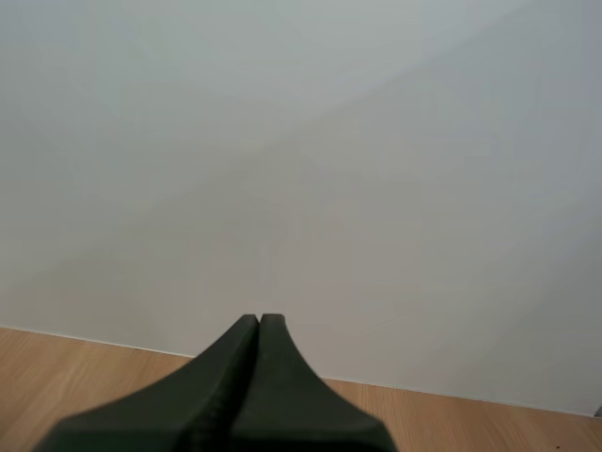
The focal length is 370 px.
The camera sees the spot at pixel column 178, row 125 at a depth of three hundred thirty-five millimetres.
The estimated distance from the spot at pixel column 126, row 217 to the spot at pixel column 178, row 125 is one hundred sixteen millimetres.
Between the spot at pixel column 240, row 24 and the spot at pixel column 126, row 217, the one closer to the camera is the spot at pixel column 240, row 24.
